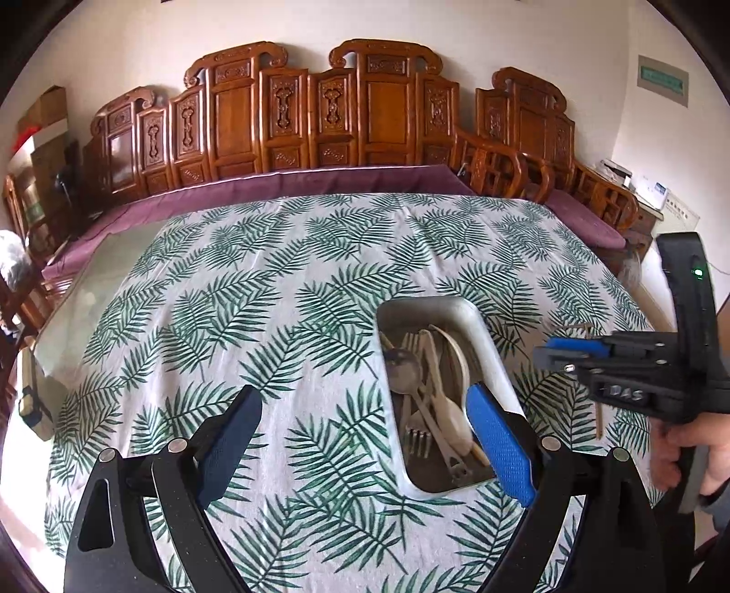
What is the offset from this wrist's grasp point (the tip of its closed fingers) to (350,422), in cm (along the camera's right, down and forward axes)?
(-1.4, 7.8, 13.8)

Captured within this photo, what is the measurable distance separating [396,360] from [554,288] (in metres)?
0.35

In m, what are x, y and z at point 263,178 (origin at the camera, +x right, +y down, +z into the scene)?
(-0.423, -0.554, 1.034)

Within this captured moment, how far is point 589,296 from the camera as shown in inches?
16.62

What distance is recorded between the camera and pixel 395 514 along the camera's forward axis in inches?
7.96

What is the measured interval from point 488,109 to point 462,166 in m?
0.41

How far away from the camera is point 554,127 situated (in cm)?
105.6

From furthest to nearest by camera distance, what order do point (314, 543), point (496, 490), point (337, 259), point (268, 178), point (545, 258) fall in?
point (268, 178)
point (545, 258)
point (337, 259)
point (496, 490)
point (314, 543)

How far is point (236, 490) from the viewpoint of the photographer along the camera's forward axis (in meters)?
0.21

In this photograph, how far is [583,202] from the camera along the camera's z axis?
114.6cm

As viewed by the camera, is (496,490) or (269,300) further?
(269,300)

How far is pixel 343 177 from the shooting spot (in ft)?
3.37

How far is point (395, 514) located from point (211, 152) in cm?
144.1

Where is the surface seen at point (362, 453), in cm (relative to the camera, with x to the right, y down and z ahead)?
(-0.3, 13.7, 24.5)

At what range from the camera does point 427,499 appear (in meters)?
0.21

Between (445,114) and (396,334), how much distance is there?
1246 millimetres

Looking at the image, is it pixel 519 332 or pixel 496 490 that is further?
pixel 519 332

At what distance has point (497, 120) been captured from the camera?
3.501 ft

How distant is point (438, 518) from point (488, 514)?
51mm

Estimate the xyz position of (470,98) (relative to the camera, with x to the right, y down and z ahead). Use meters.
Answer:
(0.526, -1.055, 1.032)

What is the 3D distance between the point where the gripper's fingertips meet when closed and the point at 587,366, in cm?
14.7

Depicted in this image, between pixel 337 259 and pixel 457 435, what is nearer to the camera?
pixel 457 435

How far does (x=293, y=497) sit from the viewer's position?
0.688ft

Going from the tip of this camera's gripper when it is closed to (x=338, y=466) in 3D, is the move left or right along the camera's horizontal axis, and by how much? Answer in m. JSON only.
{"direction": "left", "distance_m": 0.025}

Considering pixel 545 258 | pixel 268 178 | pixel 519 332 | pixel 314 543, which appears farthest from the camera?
pixel 268 178

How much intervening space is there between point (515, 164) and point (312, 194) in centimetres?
69.3

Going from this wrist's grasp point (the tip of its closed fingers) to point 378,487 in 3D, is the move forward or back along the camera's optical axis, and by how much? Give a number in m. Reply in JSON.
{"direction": "forward", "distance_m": 0.091}
